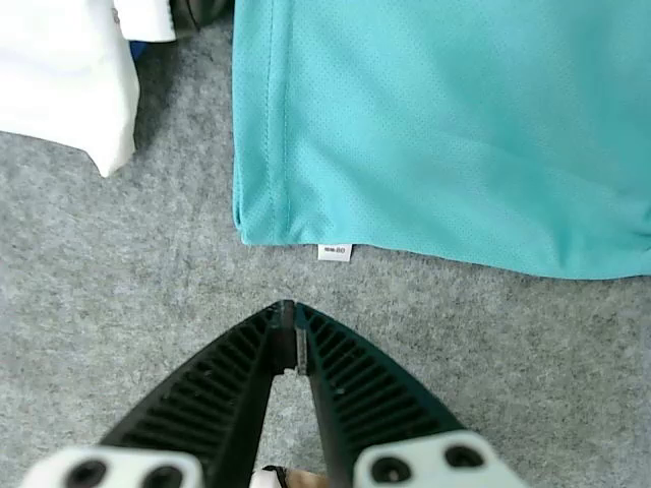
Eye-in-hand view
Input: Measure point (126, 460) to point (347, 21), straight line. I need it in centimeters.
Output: 15.2 centimeters
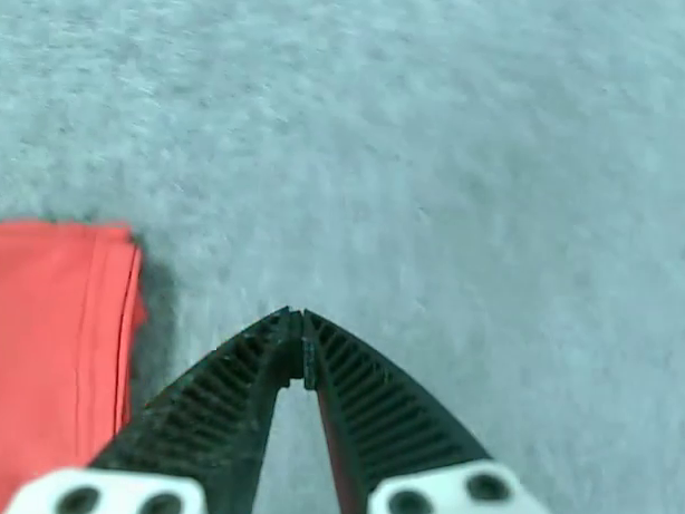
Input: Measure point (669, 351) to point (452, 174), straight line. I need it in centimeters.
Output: 17.3 centimeters
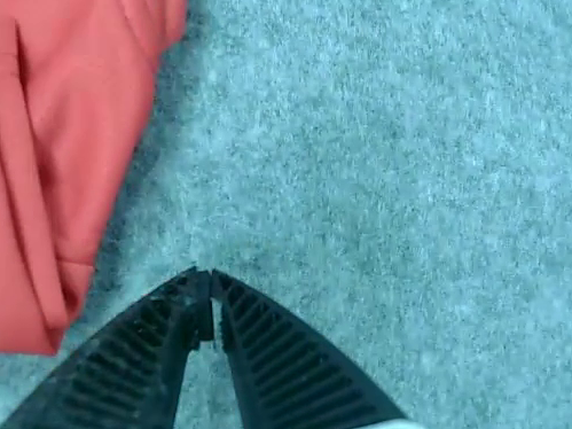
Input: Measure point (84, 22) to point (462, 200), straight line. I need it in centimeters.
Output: 14.5 centimeters
